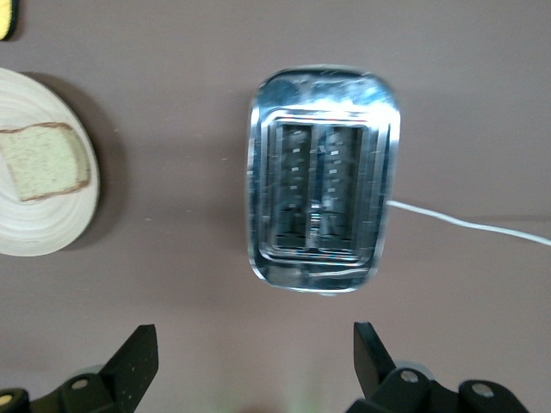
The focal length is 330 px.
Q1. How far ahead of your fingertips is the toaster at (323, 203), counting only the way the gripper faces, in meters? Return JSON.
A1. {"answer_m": 0.205}

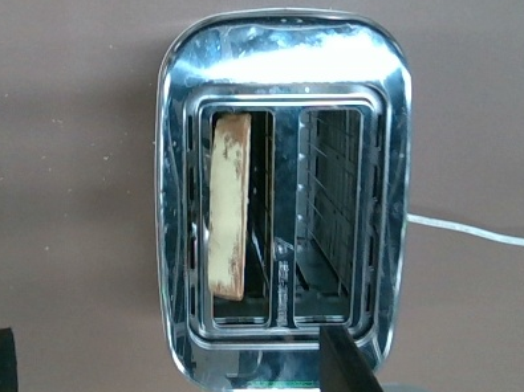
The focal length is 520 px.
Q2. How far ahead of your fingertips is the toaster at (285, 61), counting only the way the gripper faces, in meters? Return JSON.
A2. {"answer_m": 0.139}

